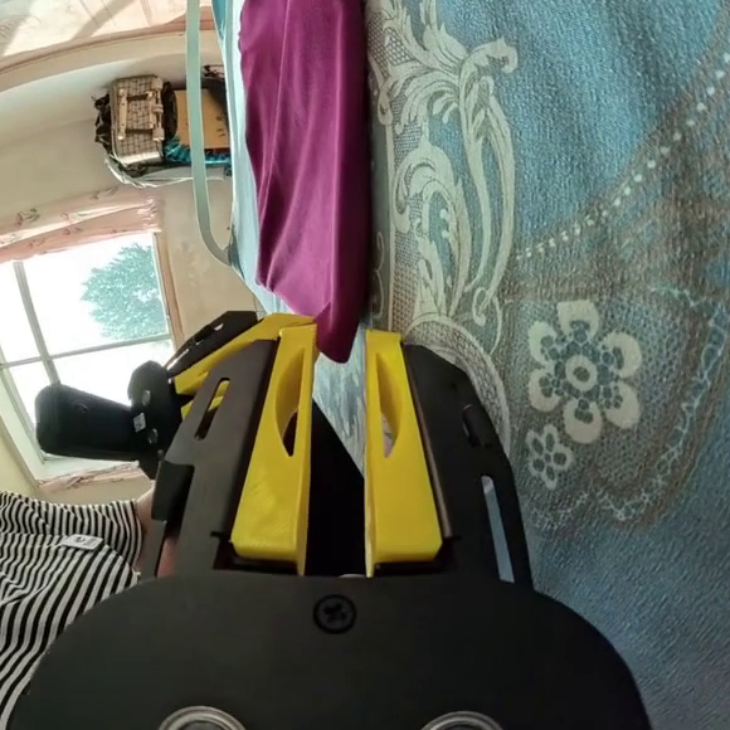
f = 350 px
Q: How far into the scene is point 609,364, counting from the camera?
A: Point 609,364 appears at a camera distance of 86 mm.
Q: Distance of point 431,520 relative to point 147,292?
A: The distance of point 147,292 from point 431,520 is about 3597 mm.
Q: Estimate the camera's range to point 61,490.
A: The camera depth at point 61,490 is 3063 mm.
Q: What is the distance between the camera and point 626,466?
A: Point 626,466 is at a depth of 84 mm.
